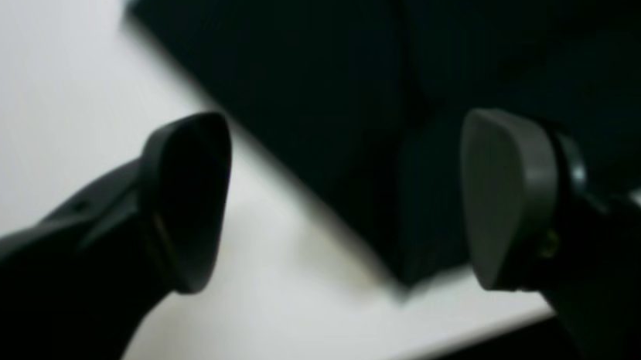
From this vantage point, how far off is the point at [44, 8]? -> 275 millimeters
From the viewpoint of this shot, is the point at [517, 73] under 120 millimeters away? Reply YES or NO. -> NO
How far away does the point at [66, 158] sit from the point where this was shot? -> 298 millimeters
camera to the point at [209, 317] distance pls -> 292 millimeters
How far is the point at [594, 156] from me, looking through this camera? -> 180 millimeters
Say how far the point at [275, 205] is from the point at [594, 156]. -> 172 millimeters
